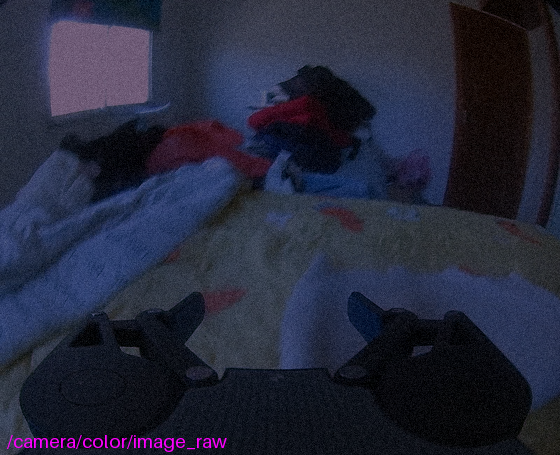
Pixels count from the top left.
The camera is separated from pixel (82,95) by 1.378 m.
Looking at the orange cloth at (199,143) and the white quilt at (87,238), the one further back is the orange cloth.
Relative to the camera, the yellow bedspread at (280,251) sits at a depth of 0.444 m.
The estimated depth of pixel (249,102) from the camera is 2.332 m.
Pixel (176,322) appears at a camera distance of 0.107 m.
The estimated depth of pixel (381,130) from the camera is 2.060 m.
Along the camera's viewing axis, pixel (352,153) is 1.796 m out.
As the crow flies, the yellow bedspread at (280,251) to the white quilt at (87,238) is 0.339 m.
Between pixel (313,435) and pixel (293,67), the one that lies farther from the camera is pixel (293,67).
